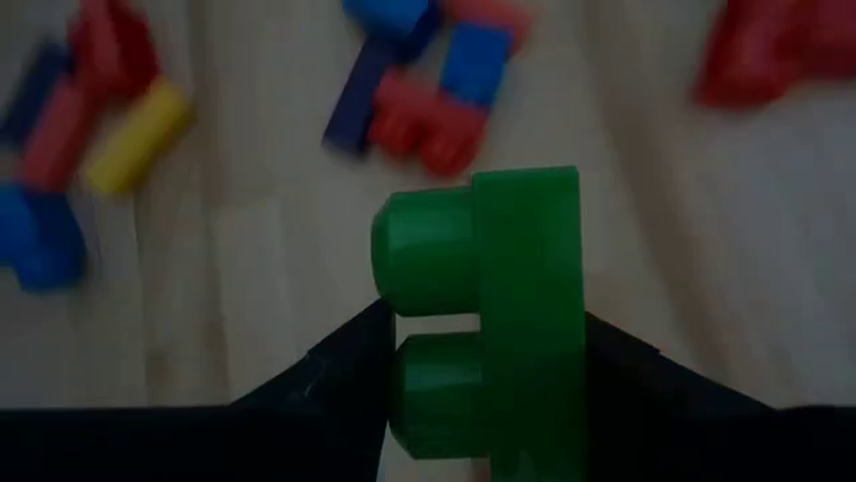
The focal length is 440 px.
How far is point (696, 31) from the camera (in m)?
0.270
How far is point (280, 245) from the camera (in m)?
0.264
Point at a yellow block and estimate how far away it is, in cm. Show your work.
Location: (158, 118)
Edges: (96, 191), (180, 92)
Span in pixels = √((180 - 96)² + (191 - 92)²) = 130 px
Physical span ≈ 7.9 cm
Depth = focal length × physical span / span in pixels = 440 × 7.9 / 130 = 26.7 cm
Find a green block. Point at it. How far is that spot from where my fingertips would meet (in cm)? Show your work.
Where the fingertips would meet: pixel (474, 318), depth ≈ 10.9 cm
Green block: pixel (476, 247), depth ≈ 8.3 cm
Forward = object depth - fingertip depth = 8.3 - 10.9 = -2.6 cm
Right of the fingertips ≈ -0.2 cm
Down from the fingertips ≈ -1.8 cm
Total distance = √(forward² + right² + down²) = √((-2.6)² + (-0.2)² + (-1.8)²) = 3.2 cm
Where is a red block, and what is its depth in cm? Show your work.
Location: (423, 121)
Edges: (373, 102), (477, 152)
Span in pixels = √((477 - 373)² + (152 - 102)²) = 115 px
Physical span ≈ 6.5 cm
Depth = focal length × physical span / span in pixels = 440 × 6.5 / 115 = 24.9 cm
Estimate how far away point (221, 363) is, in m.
0.254
